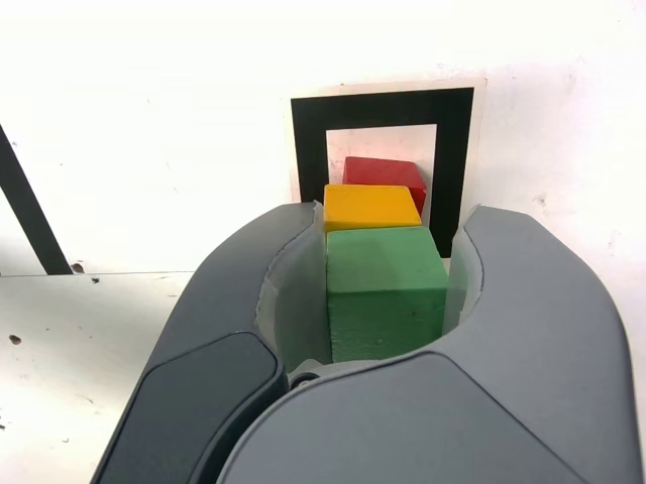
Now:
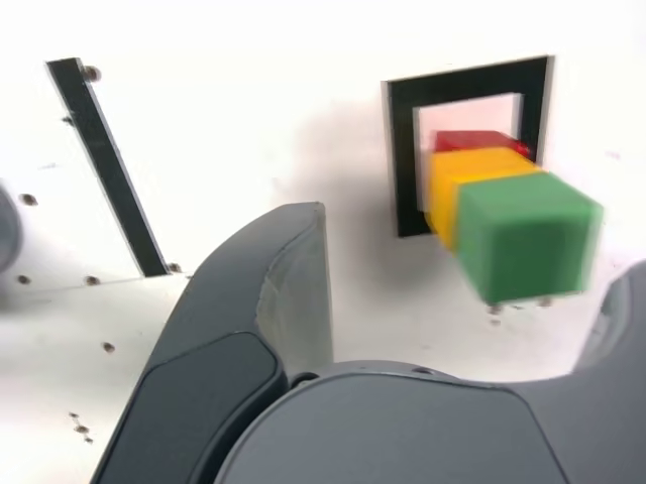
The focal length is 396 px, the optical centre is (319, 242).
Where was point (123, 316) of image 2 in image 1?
[28, 310]
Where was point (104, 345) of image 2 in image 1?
[11, 337]
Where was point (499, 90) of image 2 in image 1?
[417, 119]
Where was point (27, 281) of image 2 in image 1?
out of view
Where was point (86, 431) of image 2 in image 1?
[0, 419]
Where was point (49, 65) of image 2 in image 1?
out of view
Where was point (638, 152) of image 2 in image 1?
[572, 201]
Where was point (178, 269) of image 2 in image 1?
[80, 270]
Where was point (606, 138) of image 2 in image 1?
[537, 182]
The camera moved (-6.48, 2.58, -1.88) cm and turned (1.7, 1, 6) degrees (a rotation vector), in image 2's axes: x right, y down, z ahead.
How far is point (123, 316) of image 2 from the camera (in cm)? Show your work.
Same point in image 1: (28, 310)
Lens distortion: small
Corrected for the turn = (28, 310) rotated by (-1.7, -1, -6) degrees = (25, 354)
Shift in x = 25 - 123 = -98 px
Pixels from centre = 25 - 319 = -294 px
Depth = (focal length · move right - pixels from centre · move ahead) / shift = (396 · (-6.48) - (-294) · (-1.88)) / (-98) = (-2566.08 - 552.72) / (-98) = -3118.8 / (-98) = 31.8 cm
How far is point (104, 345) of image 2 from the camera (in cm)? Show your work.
Same point in image 1: (11, 337)
Lens distortion: small
Corrected for the turn = (11, 337) rotated by (-1.7, -1, -6) degrees = (10, 384)
Shift in x = 10 - 104 = -94 px
Pixels from centre = 10 - 319 = -309 px
Depth = (focal length · move right - pixels from centre · move ahead) / shift = (396 · (-6.48) - (-309) · (-1.88)) / (-94) = (-2566.08 - 580.92) / (-94) = -3147 / (-94) = 33.5 cm
